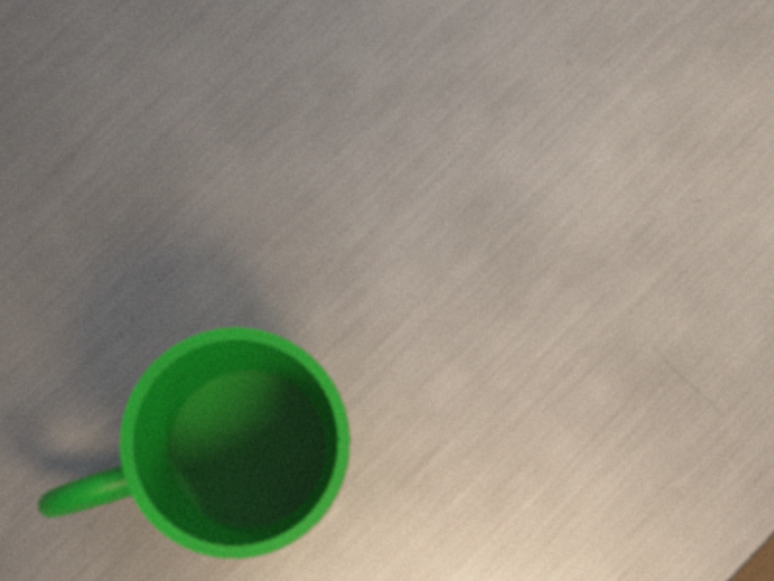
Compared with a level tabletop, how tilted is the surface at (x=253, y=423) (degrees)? 0°.
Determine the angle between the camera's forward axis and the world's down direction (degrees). 11°.
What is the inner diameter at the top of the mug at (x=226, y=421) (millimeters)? 69 millimetres.
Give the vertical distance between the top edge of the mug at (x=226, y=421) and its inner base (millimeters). 90 millimetres.
